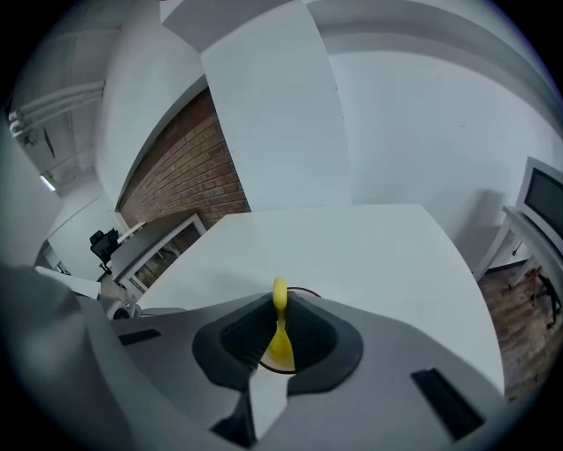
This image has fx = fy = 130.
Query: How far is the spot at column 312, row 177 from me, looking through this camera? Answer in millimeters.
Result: Roughly 393 millimeters.
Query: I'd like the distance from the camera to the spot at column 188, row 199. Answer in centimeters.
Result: Approximately 98 centimeters.
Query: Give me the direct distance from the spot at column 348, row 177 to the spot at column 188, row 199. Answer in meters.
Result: Just about 1.16 meters.
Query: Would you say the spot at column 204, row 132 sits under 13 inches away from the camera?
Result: no
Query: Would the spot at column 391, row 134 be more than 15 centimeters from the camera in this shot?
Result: yes
